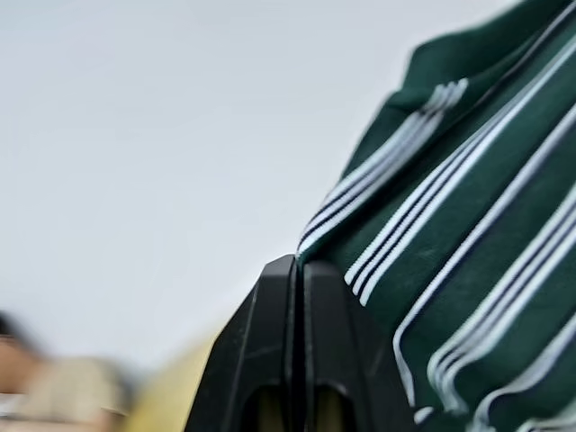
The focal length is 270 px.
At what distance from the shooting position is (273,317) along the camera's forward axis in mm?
65

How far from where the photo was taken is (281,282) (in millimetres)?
73

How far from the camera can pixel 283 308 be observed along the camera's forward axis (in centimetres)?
6.6

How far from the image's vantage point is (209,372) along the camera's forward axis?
64 millimetres
